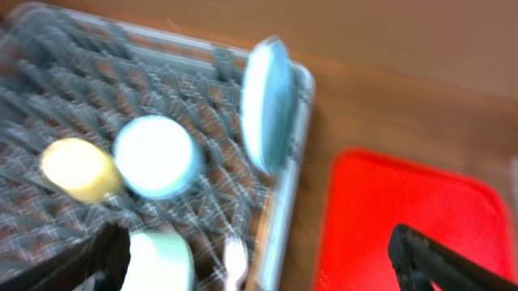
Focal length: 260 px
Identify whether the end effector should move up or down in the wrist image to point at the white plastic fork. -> down
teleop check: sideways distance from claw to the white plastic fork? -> left by 0.028m
